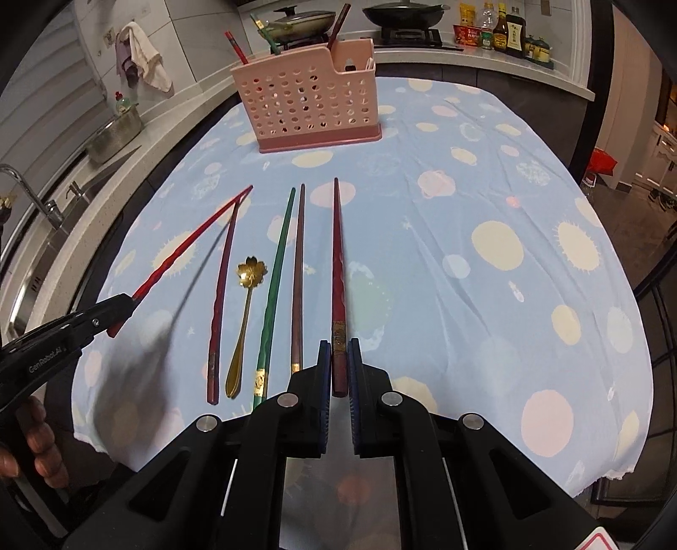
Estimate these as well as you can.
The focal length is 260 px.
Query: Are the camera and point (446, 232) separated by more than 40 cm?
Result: nope
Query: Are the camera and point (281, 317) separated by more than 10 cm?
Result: yep
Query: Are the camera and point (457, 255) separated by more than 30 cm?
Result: nope
